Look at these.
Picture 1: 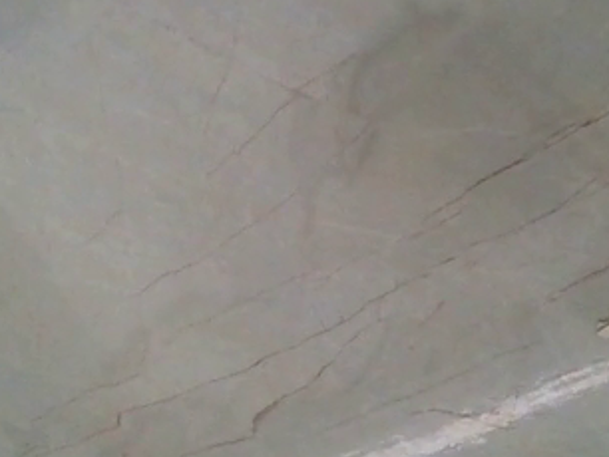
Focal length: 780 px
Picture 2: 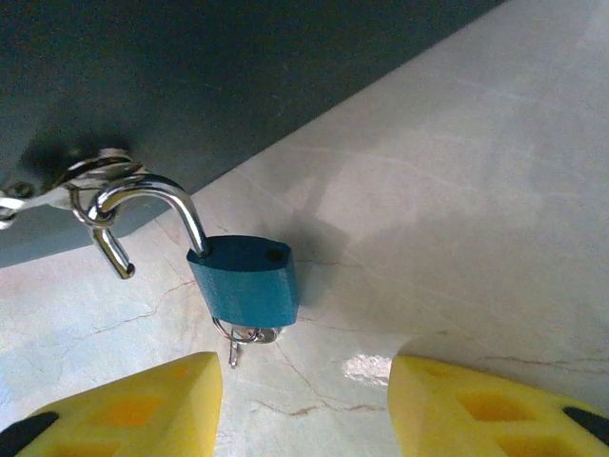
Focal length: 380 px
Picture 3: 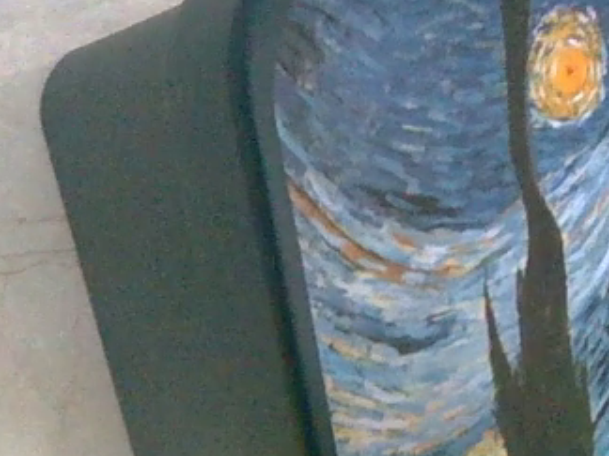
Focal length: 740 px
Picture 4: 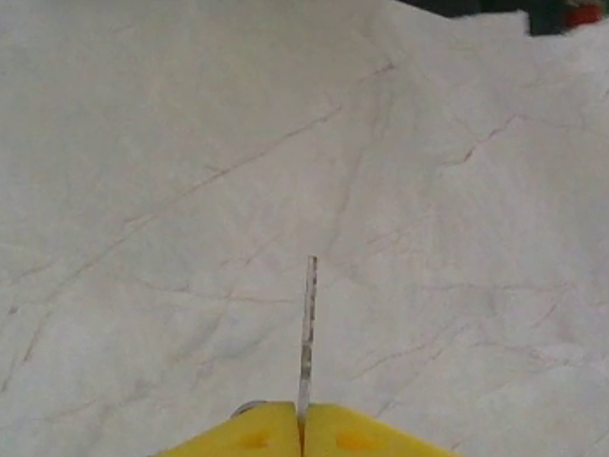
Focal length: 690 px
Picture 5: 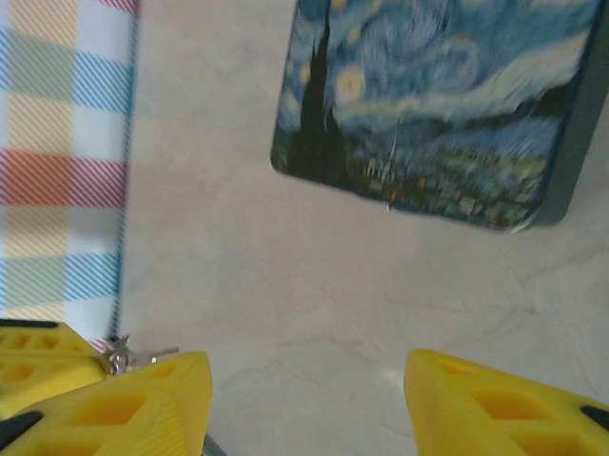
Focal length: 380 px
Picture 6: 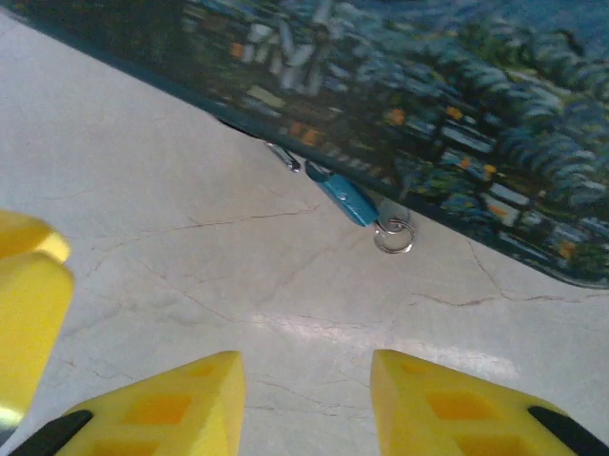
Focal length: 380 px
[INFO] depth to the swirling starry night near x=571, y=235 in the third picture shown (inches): 3.1
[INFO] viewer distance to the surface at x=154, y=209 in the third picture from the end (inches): 8.0
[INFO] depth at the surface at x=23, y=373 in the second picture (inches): 11.2
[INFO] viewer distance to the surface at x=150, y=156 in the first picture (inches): 6.3
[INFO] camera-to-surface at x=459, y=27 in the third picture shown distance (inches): 2.7
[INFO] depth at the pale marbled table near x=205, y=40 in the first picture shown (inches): 5.8
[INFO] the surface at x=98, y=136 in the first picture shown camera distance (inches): 6.4
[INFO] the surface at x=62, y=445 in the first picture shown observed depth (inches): 7.8
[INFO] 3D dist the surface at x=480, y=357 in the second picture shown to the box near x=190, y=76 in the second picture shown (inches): 3.0
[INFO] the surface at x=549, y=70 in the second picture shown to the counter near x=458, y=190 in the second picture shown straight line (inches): 1.0
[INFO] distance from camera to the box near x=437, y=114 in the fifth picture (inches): 7.1
